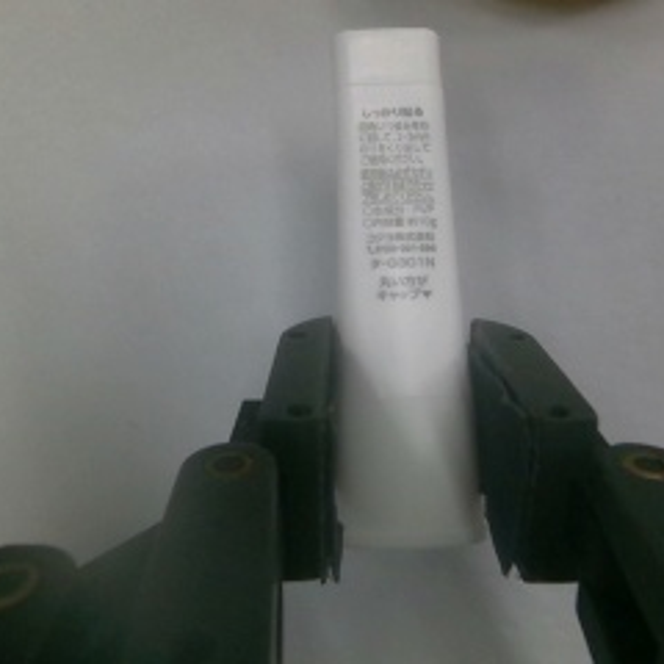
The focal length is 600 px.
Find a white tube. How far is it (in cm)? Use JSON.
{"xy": [408, 493], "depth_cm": 8.2}
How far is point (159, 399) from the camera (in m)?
0.127
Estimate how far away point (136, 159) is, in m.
0.143
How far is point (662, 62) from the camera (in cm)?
15.4
